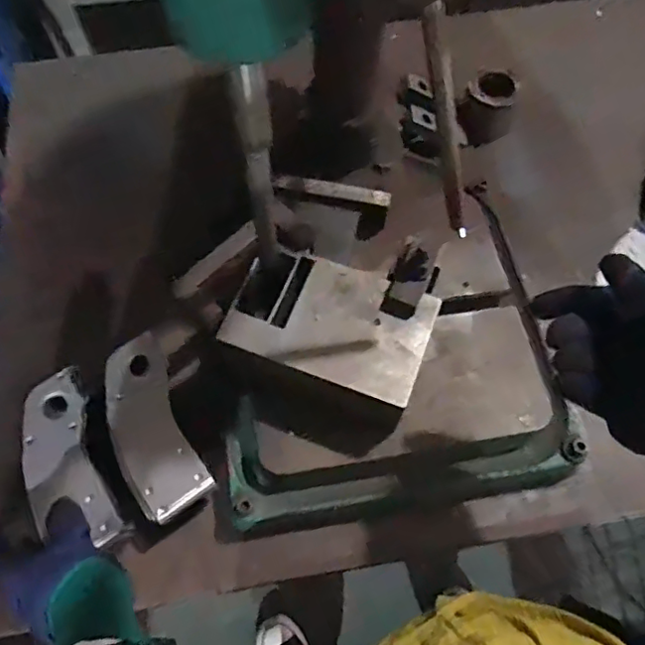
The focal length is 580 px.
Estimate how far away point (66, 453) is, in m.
0.539
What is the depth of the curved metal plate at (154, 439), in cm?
57.1
